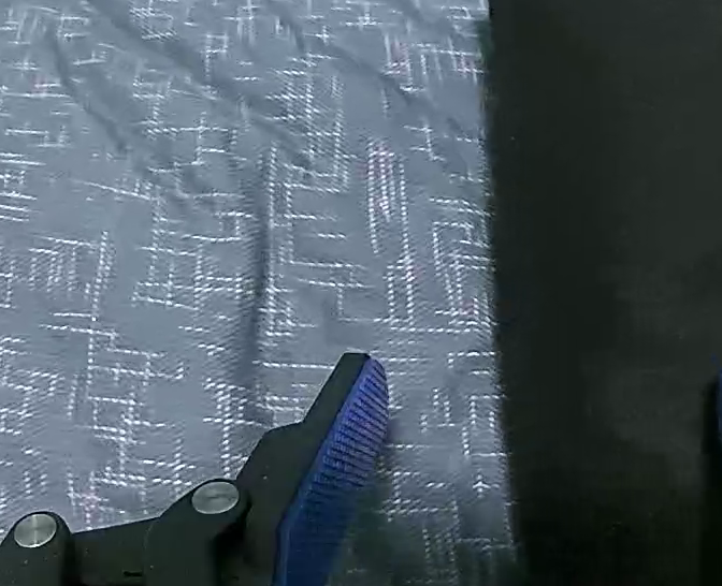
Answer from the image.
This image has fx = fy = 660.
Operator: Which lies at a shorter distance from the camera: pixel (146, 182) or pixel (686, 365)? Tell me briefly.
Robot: Looking at pixel (146, 182) and pixel (686, 365), the camera sits closer to pixel (686, 365).
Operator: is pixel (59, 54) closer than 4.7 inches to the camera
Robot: no
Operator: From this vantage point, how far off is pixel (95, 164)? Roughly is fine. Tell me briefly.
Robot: Along the camera's viewing axis, pixel (95, 164) is 7 inches out.
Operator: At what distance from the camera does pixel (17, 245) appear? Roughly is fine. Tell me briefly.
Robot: Relative to the camera, pixel (17, 245) sits at a depth of 7 inches.
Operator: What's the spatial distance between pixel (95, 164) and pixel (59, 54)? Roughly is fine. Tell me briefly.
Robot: A string stretched from pixel (95, 164) to pixel (59, 54) would measure 2 inches.
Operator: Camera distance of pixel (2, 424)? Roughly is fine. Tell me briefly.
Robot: In camera coordinates, pixel (2, 424) has a depth of 6 inches.
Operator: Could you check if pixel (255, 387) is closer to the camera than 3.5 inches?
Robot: no
